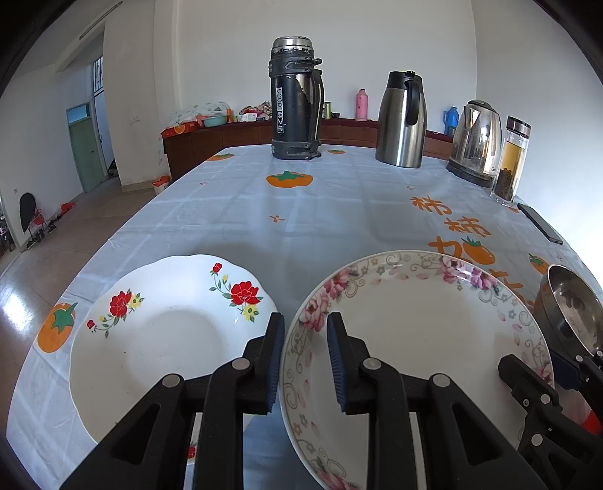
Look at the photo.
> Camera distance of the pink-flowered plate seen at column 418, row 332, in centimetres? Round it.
14 centimetres
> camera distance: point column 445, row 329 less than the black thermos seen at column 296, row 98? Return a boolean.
true
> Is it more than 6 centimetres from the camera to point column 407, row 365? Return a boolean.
true
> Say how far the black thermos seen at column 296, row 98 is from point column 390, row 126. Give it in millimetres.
239 millimetres
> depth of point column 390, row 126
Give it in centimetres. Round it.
48 centimetres
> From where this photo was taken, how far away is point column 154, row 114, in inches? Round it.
85 inches
